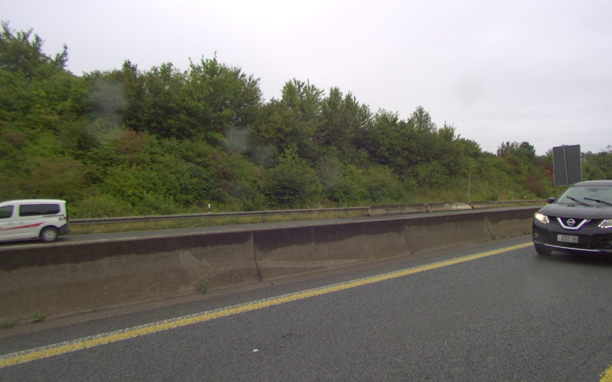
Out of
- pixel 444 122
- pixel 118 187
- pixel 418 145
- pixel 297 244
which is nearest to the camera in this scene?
pixel 297 244

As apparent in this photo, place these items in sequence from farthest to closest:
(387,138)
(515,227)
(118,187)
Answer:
(387,138) > (118,187) > (515,227)

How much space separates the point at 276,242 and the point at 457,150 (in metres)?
58.9

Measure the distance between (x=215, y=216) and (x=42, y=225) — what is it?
9.88 metres

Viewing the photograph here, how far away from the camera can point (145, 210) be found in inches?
1005

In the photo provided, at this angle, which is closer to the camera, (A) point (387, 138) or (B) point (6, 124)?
(B) point (6, 124)

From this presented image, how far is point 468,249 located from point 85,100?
1193 inches

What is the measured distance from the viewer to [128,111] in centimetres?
3047

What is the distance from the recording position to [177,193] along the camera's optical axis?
2821cm

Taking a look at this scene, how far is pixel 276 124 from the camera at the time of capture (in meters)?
36.9

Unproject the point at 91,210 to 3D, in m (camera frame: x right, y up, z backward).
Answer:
(-12.24, -1.05, -22.84)

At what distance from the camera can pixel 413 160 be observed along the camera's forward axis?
193 feet

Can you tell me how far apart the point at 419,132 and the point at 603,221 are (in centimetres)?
4379

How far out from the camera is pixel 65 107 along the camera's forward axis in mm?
28528

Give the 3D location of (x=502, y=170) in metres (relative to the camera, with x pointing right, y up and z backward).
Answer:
(34.56, 3.36, -67.67)

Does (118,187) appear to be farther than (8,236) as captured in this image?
Yes

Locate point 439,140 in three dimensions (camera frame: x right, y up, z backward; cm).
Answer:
(1807, 652, -5222)

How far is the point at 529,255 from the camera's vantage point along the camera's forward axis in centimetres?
835

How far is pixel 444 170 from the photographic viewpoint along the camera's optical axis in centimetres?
5570

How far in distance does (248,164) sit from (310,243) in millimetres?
26510

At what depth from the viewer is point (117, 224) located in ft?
72.2

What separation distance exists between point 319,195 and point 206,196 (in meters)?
11.4

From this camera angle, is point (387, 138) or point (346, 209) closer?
point (346, 209)
